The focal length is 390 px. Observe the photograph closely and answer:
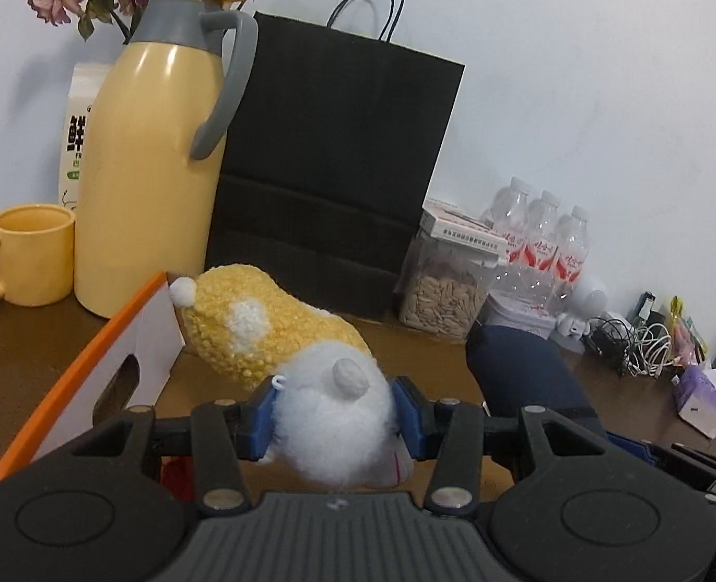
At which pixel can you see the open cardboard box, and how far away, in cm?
(96, 374), 17.1 cm

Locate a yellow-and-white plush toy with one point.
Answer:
(289, 358)

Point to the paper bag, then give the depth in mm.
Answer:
(341, 170), 423 mm

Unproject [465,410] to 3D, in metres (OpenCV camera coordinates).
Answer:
(0.029, 0.032, 0.099)

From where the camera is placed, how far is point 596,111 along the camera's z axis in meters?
0.514

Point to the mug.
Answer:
(31, 254)

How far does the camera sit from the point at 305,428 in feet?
0.388

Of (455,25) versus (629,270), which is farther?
(629,270)

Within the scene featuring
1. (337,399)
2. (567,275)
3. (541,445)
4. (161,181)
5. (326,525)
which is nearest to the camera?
(326,525)

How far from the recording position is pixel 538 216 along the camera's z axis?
55.2cm

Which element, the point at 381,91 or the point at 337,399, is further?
the point at 381,91

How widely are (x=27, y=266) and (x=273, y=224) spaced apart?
0.277 m

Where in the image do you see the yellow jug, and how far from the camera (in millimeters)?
[153, 160], 268 millimeters

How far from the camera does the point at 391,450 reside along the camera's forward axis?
12.5 centimetres

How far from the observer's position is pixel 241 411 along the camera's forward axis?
0.106 meters

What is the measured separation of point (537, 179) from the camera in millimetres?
559

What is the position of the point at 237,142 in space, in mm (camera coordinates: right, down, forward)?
(-135, -169, 407)

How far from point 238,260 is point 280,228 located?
64 mm

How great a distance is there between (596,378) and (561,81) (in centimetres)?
47.2

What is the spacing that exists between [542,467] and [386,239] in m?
0.398

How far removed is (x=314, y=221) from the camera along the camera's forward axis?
0.442m

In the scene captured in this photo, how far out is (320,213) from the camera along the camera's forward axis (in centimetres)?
43.9
